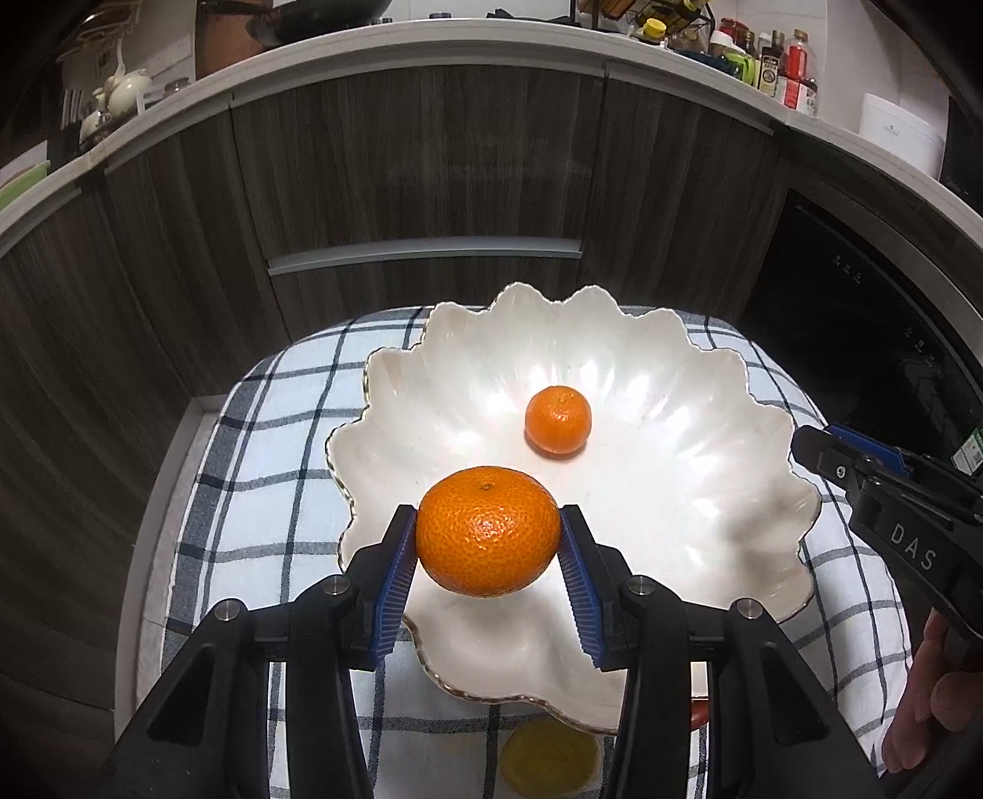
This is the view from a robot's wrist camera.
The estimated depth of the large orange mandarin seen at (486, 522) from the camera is 0.099 metres.
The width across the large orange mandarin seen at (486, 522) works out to 0.042 metres.
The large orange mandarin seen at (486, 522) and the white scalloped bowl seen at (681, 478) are 0.201 metres apart.
